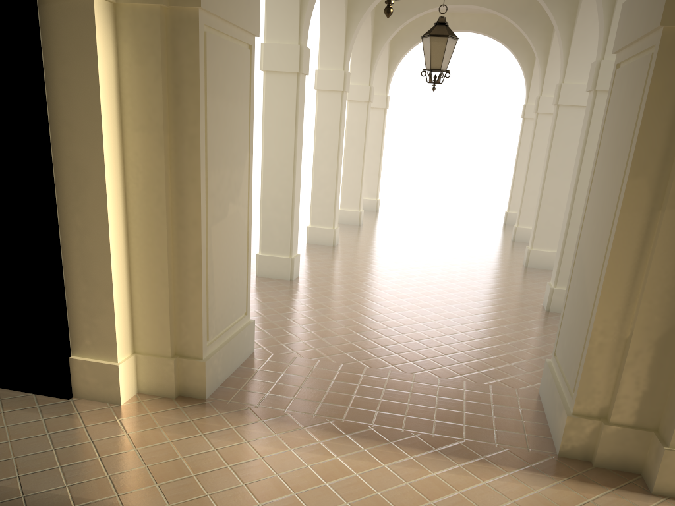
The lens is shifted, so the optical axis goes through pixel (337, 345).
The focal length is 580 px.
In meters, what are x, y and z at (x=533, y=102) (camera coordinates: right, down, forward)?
(6.56, -8.11, 19.30)

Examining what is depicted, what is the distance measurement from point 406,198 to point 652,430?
22989 mm

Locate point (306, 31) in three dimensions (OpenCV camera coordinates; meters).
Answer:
(-0.53, -5.26, 9.68)

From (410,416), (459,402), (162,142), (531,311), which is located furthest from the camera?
(531,311)

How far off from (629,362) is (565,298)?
4.89ft

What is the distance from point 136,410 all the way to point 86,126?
262 cm

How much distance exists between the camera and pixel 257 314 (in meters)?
8.78

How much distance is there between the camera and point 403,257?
1367cm

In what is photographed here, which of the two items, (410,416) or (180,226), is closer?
(180,226)

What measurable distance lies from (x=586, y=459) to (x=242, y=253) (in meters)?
4.18

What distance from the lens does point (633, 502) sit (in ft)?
15.6

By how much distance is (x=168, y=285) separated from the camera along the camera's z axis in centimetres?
557

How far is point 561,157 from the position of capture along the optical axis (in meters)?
12.8

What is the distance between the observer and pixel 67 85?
4820 millimetres

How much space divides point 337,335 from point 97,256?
366cm

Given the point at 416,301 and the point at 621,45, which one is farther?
the point at 416,301

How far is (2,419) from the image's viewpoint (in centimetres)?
531

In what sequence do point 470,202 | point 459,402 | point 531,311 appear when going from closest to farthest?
point 459,402 → point 531,311 → point 470,202

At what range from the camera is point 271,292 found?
9.99 meters

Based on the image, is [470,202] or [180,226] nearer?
[180,226]

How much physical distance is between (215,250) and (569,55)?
1008 cm

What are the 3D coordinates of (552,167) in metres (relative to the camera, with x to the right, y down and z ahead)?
(4.78, -3.97, 12.85)

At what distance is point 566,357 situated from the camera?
582 centimetres
